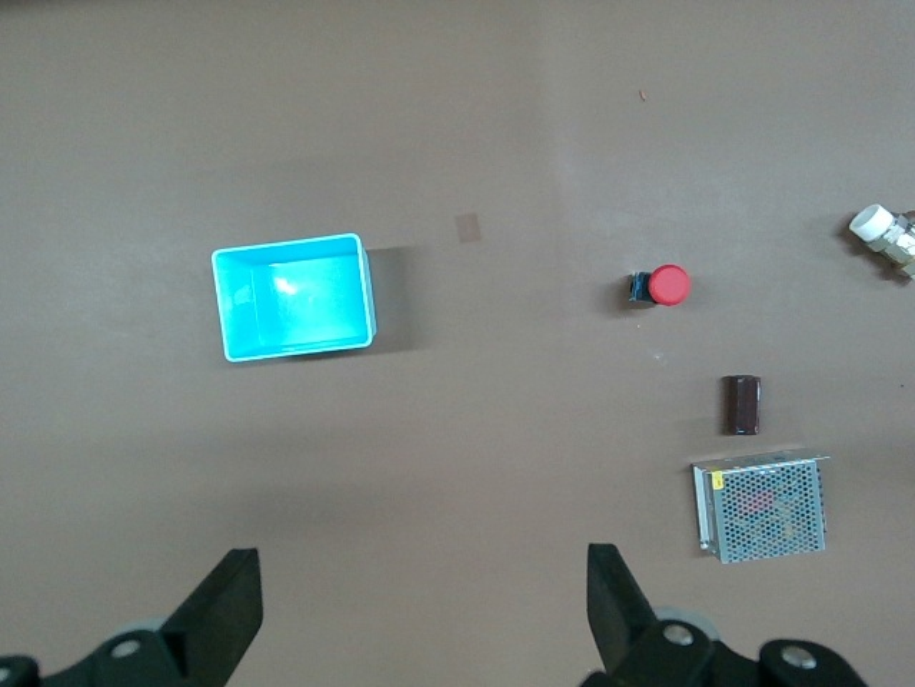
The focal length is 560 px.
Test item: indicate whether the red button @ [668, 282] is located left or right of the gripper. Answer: right
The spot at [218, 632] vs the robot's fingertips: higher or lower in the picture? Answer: lower
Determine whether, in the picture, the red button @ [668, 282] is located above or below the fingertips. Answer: above
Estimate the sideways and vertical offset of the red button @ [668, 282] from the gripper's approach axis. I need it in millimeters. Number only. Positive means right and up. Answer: [206, 94]
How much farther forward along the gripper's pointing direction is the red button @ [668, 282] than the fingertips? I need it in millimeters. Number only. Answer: 372
